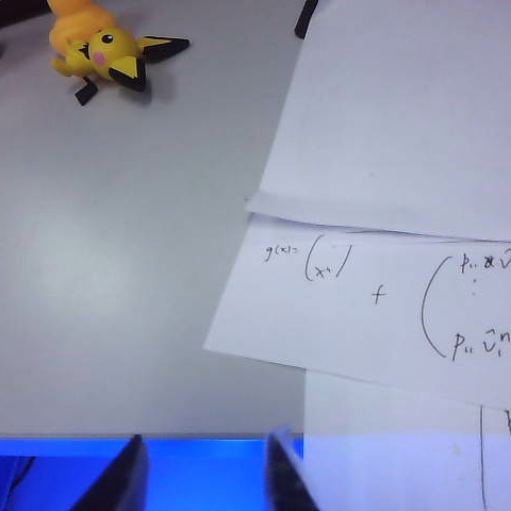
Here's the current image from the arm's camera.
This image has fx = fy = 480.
fingertips to the handwritten papers @ (434, 212): 13.4 cm
